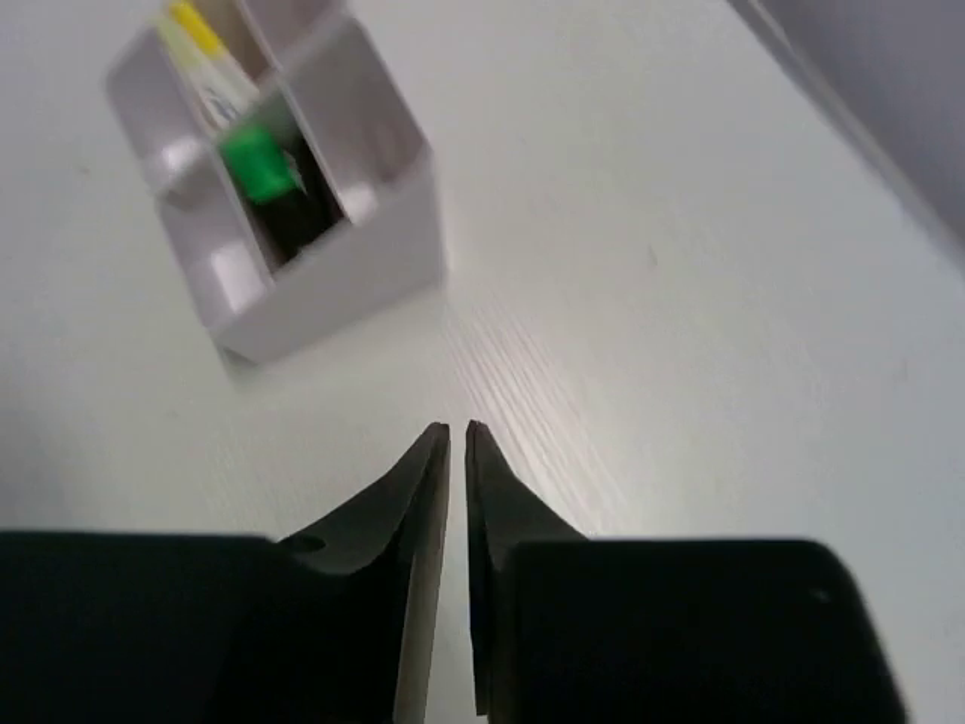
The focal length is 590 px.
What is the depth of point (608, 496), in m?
0.36
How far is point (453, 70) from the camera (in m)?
0.44
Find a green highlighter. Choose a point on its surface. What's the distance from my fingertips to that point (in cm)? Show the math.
Where the fingertips would meet: pixel (457, 437), depth ≈ 14.9 cm
Green highlighter: pixel (293, 219), depth ≈ 33.3 cm
Forward = object depth − fingertip depth = 33.3 − 14.9 = 18.4 cm
Right of the fingertips ≈ -10.1 cm
Down from the fingertips ≈ -10.2 cm
Distance = √(forward² + right² + down²) = √(18.4² + (-10.1)² + (-10.2)²) = 23.3 cm
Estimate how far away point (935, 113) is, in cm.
39.2
